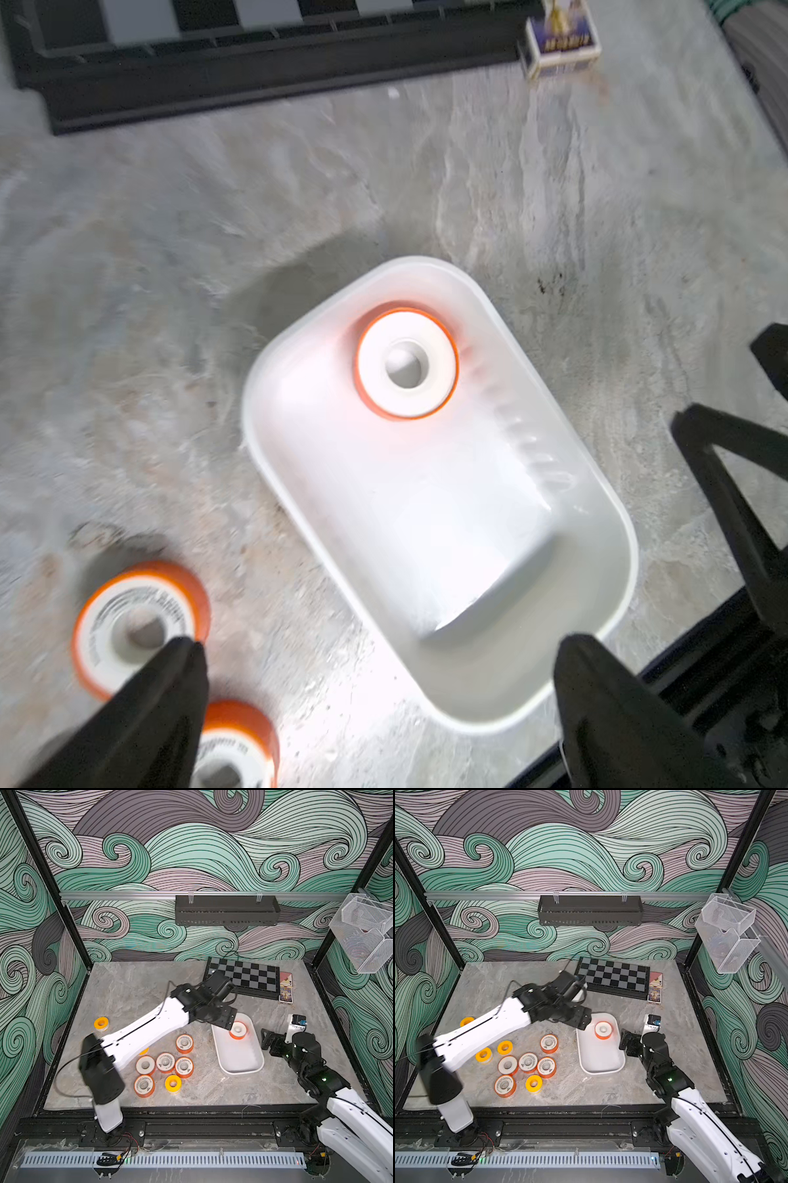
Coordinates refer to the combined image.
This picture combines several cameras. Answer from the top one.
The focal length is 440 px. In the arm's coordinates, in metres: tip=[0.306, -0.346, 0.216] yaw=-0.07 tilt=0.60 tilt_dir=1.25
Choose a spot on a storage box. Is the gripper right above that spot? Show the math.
Storage box: at (440, 517)
Spot straight below the gripper: (331, 516)
Offset right in the picture ≈ 0.077 m
Offset up in the picture ≈ -0.004 m
Picture right, in the arm's axes = (cos(yaw), sin(yaw)) = (cos(-0.07), sin(-0.07)) = (0.998, -0.070)
Picture up, in the arm's axes = (-sin(yaw), cos(yaw)) = (0.070, 0.998)
Move = offset right · picture right + offset up · picture up = 0.077 · (0.998, -0.070) + (-0.004) · (0.070, 0.998) = (0.077, -0.009) m
Target = tip + move = (0.306, -0.346) + (0.077, -0.009) = (0.383, -0.355) m
Length of the move = √(0.077² + (-0.009)²) = 0.078 m
Lined up (within 0.02 m)? 0.078 ≥ 0.02, so no
